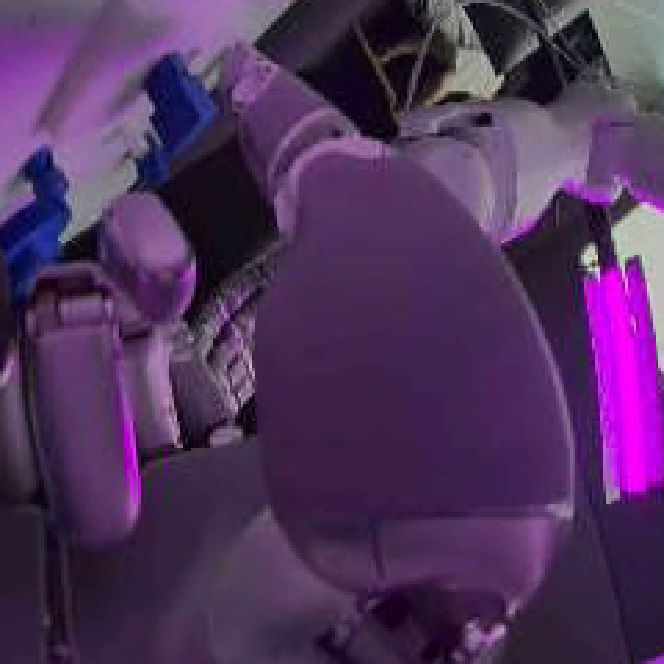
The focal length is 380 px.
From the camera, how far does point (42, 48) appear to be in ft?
0.21

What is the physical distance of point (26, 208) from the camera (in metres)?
0.13

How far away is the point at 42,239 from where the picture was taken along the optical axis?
0.14 m

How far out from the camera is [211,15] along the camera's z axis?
12.1 cm

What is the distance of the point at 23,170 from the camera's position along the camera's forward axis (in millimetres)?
105

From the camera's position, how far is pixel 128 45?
93 millimetres

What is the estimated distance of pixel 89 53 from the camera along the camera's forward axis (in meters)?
0.08

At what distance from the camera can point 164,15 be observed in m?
0.10

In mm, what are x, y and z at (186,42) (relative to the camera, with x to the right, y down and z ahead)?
(-57, -94, 125)

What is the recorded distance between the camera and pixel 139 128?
0.588ft
